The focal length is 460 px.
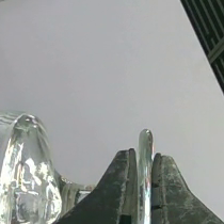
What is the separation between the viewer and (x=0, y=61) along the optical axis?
3.375 feet

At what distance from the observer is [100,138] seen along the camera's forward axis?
39.85 inches

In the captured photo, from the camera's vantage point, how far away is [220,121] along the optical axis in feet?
3.398

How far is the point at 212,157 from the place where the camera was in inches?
40.09

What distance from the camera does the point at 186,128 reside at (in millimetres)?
1027

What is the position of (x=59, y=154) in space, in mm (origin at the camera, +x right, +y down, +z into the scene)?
(-111, 89, 1000)

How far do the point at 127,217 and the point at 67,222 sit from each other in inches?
0.46

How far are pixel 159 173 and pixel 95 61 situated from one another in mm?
936

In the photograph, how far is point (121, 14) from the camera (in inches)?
41.97

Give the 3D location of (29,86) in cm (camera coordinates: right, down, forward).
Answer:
(-17.8, -5.5, 102.3)

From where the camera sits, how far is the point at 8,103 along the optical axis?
101.4cm

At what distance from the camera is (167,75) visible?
3.436ft

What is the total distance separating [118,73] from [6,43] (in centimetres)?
25.5

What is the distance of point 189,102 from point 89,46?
26.0 centimetres

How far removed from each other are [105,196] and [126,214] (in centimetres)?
1.1

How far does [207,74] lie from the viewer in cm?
105.5

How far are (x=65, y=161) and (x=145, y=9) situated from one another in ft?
1.291

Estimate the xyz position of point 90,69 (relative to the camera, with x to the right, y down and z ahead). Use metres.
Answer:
(-0.047, -0.095, 1.038)
